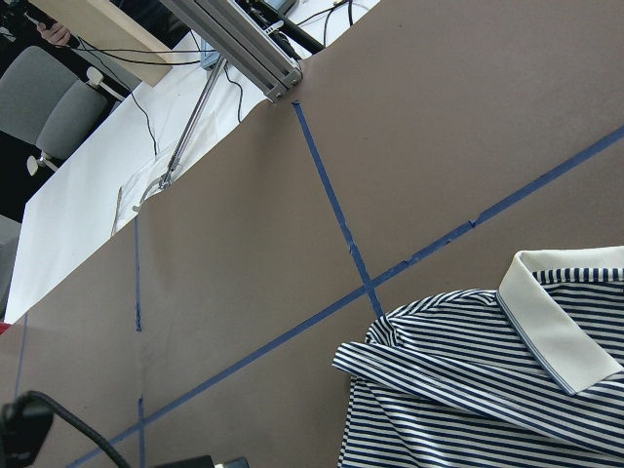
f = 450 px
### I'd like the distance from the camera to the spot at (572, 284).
about 37.2 cm

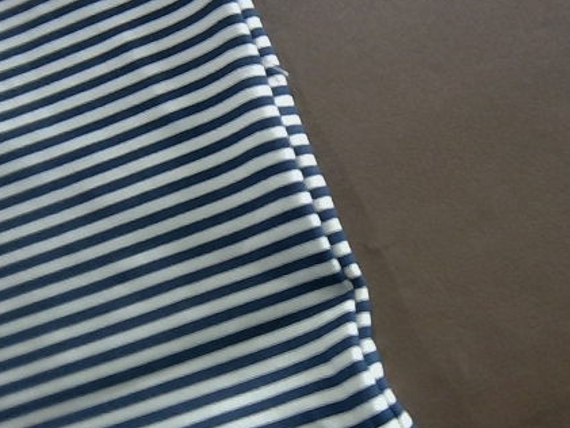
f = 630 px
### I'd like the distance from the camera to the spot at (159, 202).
about 17.2 cm

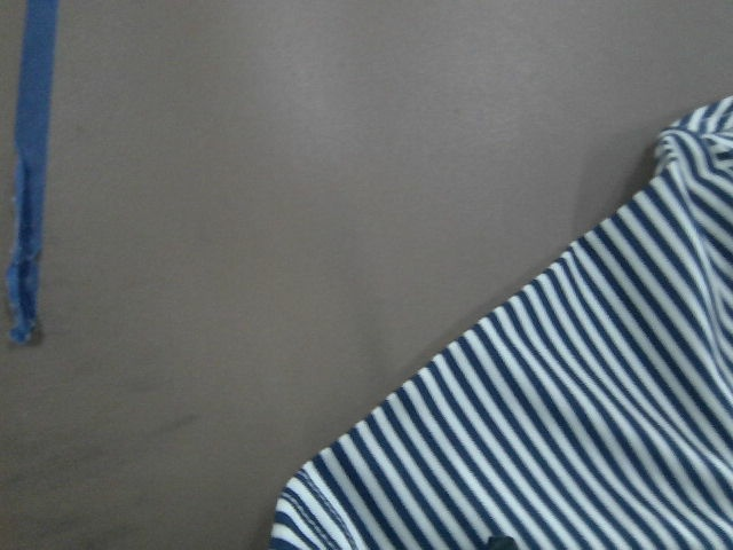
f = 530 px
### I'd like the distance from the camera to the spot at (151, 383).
about 15.7 cm

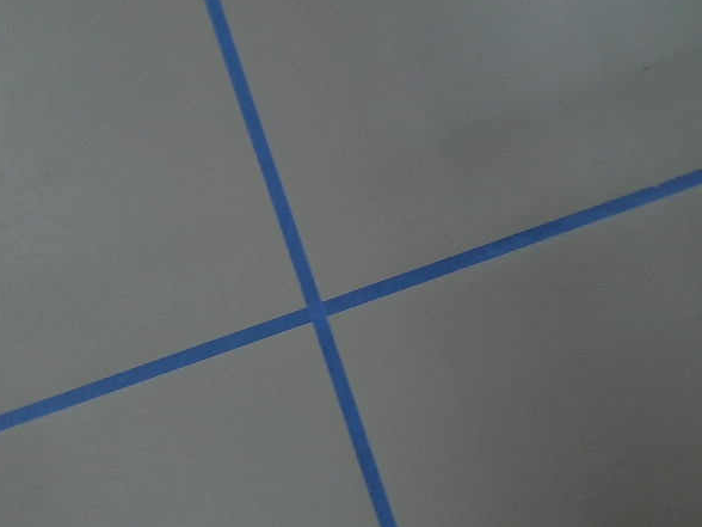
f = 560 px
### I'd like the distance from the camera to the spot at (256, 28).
about 38.2 cm

